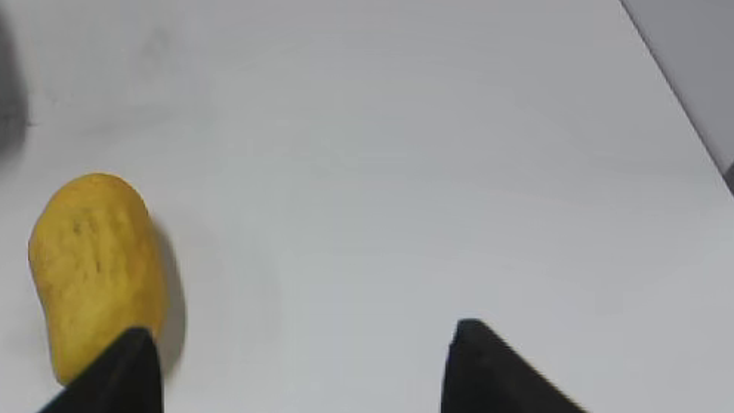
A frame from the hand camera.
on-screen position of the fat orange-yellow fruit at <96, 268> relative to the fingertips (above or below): Above.
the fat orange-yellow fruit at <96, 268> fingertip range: 23.8 centimeters.
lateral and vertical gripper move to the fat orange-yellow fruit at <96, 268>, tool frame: Left 9.3 centimeters, down 8.1 centimeters.
